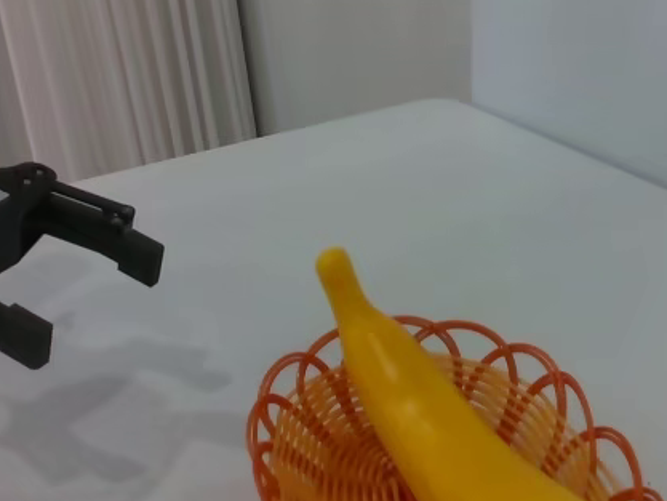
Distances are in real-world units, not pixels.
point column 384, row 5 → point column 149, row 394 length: 68.3 cm
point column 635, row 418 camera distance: 40.9 cm
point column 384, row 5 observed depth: 104.2 cm
